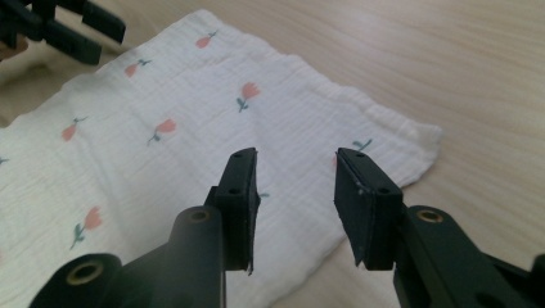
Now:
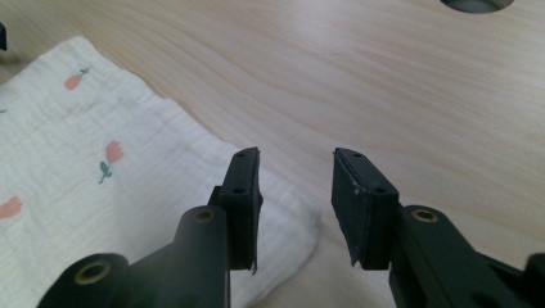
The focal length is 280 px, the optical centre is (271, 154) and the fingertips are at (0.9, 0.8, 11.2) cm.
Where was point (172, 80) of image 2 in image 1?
[291, 43]
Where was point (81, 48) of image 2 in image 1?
[207, 18]
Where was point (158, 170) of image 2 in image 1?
[290, 105]
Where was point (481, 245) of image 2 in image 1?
out of view
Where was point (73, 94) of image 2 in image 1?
[206, 50]
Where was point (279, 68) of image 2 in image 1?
[386, 37]
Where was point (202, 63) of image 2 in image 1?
[317, 31]
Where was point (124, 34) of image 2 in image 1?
[243, 8]
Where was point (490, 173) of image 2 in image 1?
out of view
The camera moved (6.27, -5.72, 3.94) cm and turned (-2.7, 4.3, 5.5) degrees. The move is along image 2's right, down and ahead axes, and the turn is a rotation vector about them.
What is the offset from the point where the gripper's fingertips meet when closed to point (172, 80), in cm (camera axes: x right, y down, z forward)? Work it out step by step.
In image 1: (291, 43)
Lens distortion: small
With the camera's turn undone = (291, 43) rotated by (2.7, -4.3, -5.5) degrees = (259, 27)
Shift in x = 259 - 172 = 87 px
Pixels from centre = 259 - 271 = -12 px
Depth = (focal length * move right - pixels from centre * move ahead) / shift = (280 * 6.27 - (-12) * 3.94) / 87 = (1755.6 - (-47.28)) / 87 = 1802.88 / 87 = 20.7 cm
Right of the camera = (x - centre x) * depth / focal length = (172 - 271) * 20.7 / 280 = -7.3 cm
Down from the camera = (y - centre y) * depth / focal length = (80 - 154) * 20.7 / 280 = -5.5 cm
From the fingertips = (right, down, depth) - fingertips = (-7.3, -5.5, 20.7) - (0.9, 0.8, 11.2) = (-8.2, -6.3, 9.5) cm
Would the fingertips close on that exact spot? no
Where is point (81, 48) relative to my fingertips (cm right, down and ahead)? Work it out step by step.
In image 1: (207, 18)
Lens distortion: small
With the camera's turn undone = (207, 18) rotated by (2.7, -4.3, -5.5) degrees = (168, 6)
Shift in x = 168 - 81 = 87 px
Pixels from centre = 168 - 271 = -103 px
Depth = (focal length * move right - pixels from centre * move ahead) / shift = (280 * 6.27 - (-103) * 3.94) / 87 = (1755.6 - (-405.82)) / 87 = 2161.42 / 87 = 24.8 cm
Right of the camera ≈ -17.0 cm
Down from the camera ≈ -9.6 cm
From the fingertips = (right, down, depth) - fingertips = (-17.0, -9.6, 24.8) - (0.9, 0.8, 11.2) = (-17.9, -10.4, 13.6) cm
Would the fingertips close on that exact spot? no
